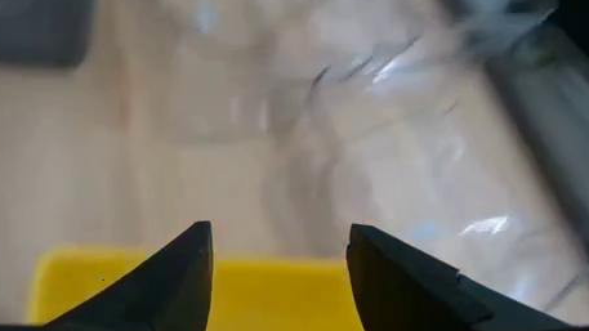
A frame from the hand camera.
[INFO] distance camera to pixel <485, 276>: 0.36 m
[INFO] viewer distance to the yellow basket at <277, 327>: 0.25 m
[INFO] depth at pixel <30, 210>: 0.23 m
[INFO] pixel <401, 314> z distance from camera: 0.08 m
